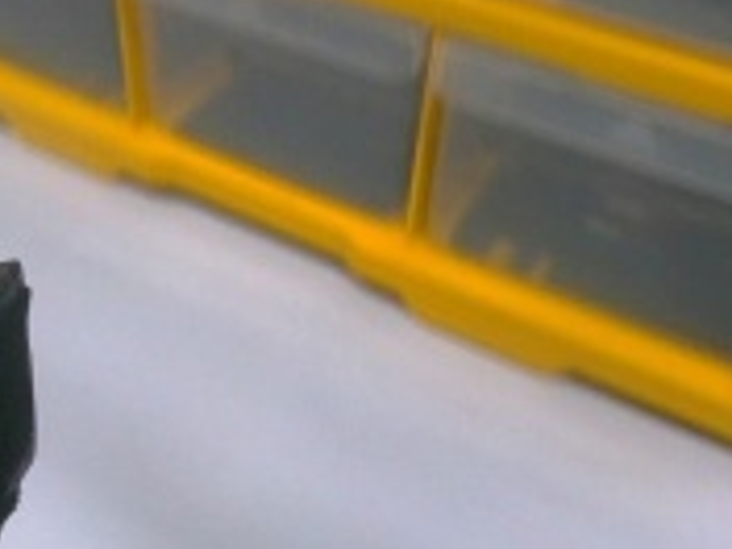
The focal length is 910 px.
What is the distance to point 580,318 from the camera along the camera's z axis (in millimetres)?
294

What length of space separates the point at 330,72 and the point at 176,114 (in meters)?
0.080

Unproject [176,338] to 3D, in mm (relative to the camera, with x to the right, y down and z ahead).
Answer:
(-66, 22, 309)

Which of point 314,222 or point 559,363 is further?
point 314,222

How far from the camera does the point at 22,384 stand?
90 millimetres

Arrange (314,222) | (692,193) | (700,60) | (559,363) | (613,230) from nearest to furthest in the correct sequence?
(700,60) < (692,193) < (613,230) < (559,363) < (314,222)

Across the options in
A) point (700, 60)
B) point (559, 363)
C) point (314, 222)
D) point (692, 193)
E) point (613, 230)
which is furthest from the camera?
point (314, 222)

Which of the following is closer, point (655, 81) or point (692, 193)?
point (655, 81)

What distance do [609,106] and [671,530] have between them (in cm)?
12.5

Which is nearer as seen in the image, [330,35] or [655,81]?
[655,81]

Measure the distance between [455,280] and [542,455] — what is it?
0.205ft

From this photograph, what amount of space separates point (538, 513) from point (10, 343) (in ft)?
0.699

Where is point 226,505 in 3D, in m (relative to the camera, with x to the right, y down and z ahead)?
(-0.041, 0.068, 0.265)

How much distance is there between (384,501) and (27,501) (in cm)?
10.5

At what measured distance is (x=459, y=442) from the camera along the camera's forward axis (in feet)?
0.941

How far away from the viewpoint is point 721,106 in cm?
22.7

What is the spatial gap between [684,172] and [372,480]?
125 millimetres

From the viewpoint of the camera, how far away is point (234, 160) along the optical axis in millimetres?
341

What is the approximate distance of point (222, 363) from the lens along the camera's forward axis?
11.92 inches

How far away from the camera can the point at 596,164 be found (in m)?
0.261

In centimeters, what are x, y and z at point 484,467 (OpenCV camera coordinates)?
(3.6, 5.9, 28.1)

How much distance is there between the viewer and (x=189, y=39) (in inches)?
12.34

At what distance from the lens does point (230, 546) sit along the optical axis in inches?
10.05
